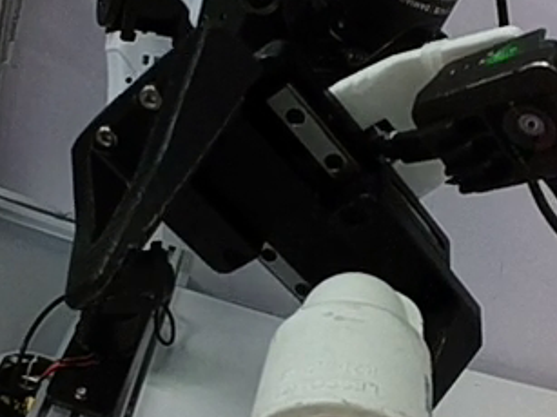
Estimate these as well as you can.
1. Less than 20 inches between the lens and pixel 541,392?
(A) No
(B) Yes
A
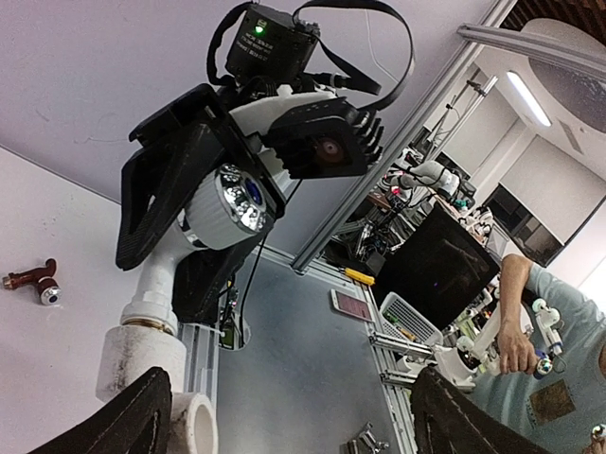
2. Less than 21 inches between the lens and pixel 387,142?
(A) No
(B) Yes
A
